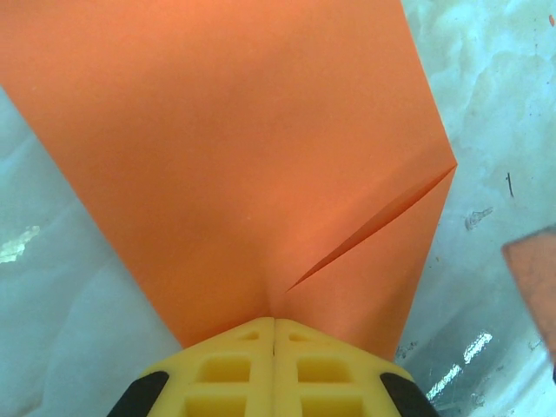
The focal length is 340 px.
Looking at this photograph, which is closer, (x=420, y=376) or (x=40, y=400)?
(x=40, y=400)

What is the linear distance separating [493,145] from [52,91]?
130mm

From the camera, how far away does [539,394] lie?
0.16 meters

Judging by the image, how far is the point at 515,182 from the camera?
0.411ft

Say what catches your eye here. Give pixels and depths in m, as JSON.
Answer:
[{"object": "sheet", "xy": [234, 147], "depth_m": 0.082}]

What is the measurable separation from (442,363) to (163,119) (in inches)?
5.02

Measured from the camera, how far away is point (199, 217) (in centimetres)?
8.2

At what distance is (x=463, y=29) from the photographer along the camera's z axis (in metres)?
0.10

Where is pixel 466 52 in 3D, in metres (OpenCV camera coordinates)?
(0.060, -0.050, 0.105)

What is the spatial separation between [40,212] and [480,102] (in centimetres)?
12.8

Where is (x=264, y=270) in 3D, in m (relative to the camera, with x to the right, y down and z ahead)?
(-0.002, 0.016, 0.091)

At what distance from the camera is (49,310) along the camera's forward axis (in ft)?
0.24

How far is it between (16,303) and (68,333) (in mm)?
12

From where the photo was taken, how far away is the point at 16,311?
7.0cm

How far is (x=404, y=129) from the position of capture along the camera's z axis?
0.10m

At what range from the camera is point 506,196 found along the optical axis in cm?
12.5

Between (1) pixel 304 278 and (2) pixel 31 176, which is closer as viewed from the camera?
(2) pixel 31 176
